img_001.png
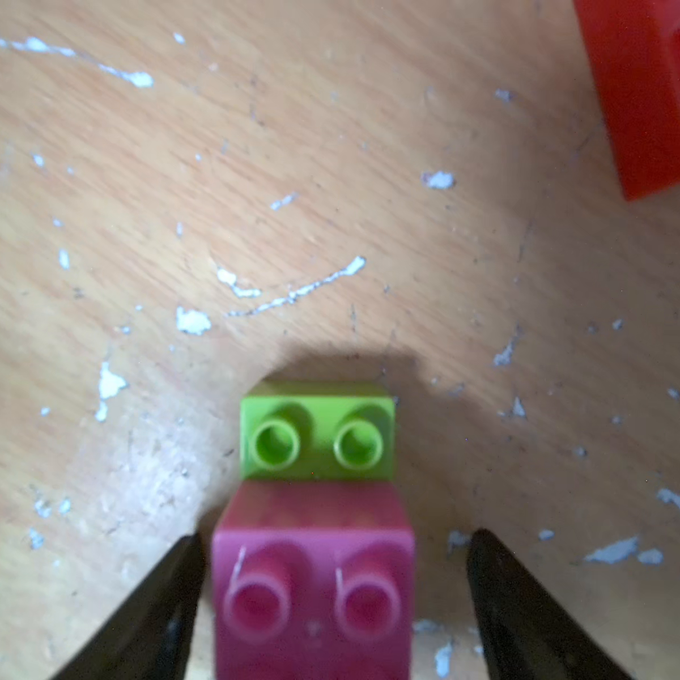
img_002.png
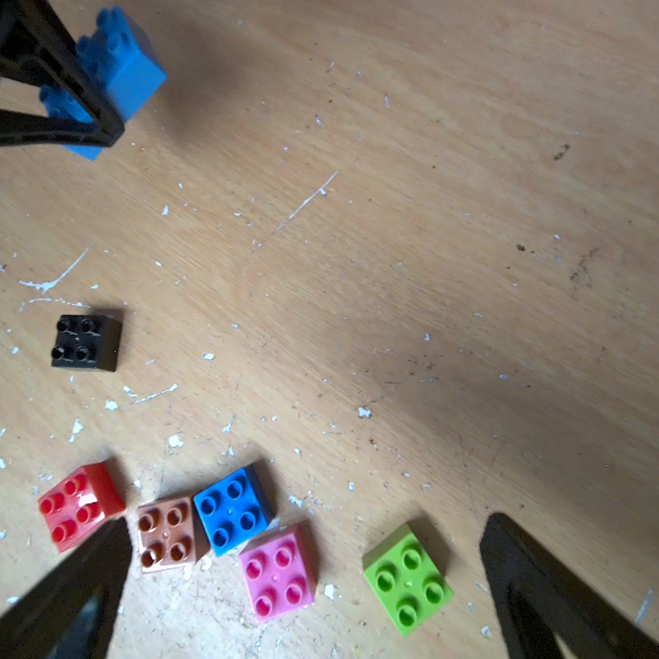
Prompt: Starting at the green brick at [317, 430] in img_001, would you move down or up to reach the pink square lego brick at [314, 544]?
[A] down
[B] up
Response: A

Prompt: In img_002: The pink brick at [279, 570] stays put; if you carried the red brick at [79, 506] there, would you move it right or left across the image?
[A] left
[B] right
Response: B

